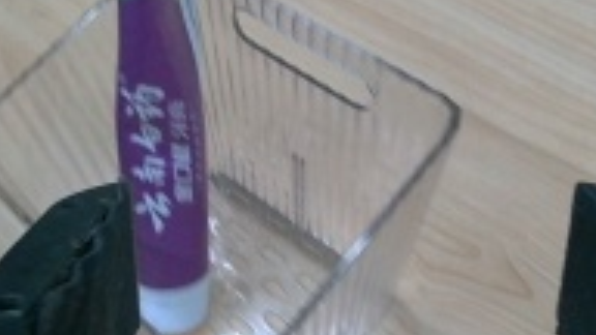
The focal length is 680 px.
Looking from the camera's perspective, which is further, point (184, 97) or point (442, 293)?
point (442, 293)

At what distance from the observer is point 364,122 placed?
0.666ft

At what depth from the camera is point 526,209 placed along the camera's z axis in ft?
0.939

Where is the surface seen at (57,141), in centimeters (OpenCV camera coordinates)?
(-7.6, -0.8, 21.2)

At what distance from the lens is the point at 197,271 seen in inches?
9.30

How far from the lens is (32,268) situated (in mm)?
73

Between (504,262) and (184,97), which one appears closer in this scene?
(184,97)

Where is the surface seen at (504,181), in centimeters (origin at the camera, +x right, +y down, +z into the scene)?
(9.0, 0.6, 29.4)

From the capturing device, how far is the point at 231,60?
0.751 ft

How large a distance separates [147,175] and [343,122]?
63 mm

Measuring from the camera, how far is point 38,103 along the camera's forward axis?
19.9cm

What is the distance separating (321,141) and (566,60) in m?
0.169

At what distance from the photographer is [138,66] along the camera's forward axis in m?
0.188

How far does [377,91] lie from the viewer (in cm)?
19.1

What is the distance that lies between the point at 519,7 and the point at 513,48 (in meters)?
0.029

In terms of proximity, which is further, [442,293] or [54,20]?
[54,20]

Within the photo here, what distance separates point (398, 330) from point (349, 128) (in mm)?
92

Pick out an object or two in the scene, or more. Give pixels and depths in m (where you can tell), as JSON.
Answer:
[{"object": "box", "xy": [380, 200]}, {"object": "tube", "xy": [162, 150], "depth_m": 0.208}]
